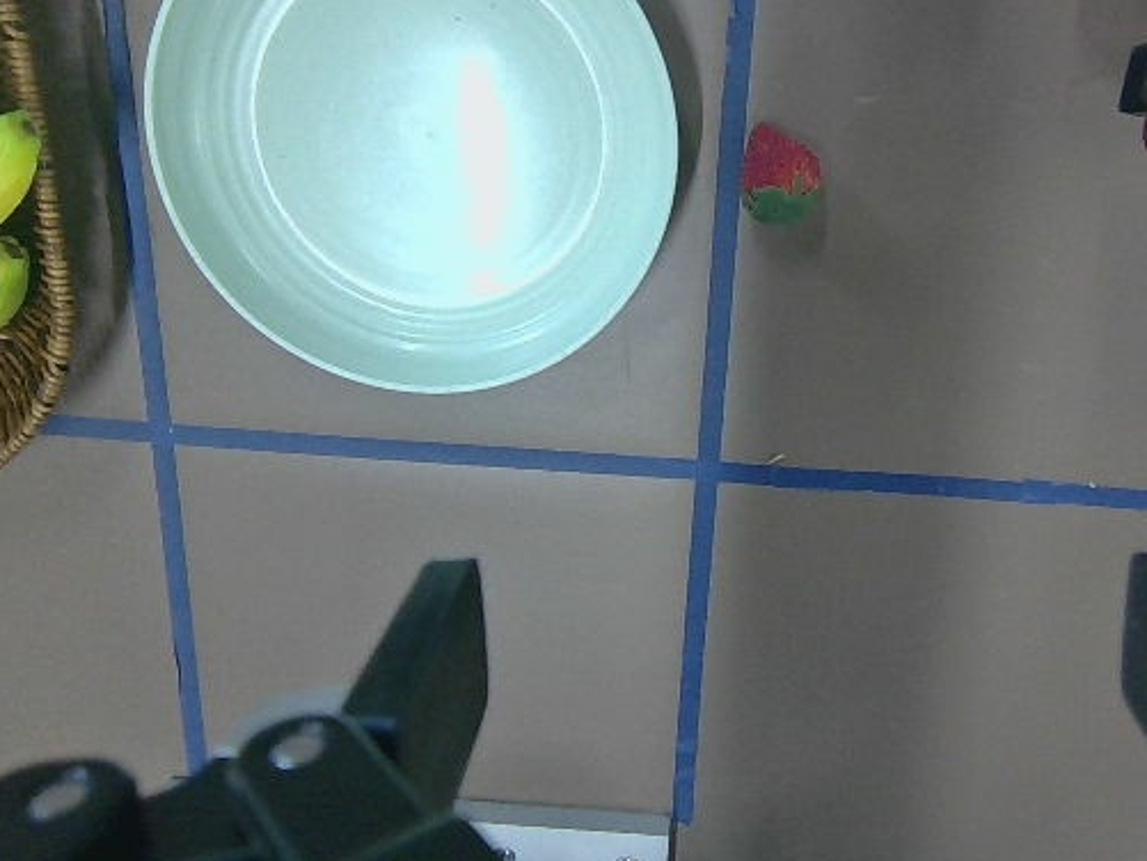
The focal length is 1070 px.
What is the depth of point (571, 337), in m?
0.419
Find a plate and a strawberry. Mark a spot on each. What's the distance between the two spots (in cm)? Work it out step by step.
Plate: pixel (410, 115), depth ≈ 41.0 cm
Strawberry: pixel (781, 168), depth ≈ 39.3 cm
Offset in the image plane ≈ 14.3 cm
Depth offset = 41.0 - 39.3 = 1.7 cm
Distance = √(offset in the image plane² + depth offset²) = √(14.3² + 1.7²) = 14.4 cm
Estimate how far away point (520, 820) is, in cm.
51.6
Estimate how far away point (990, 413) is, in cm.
45.1
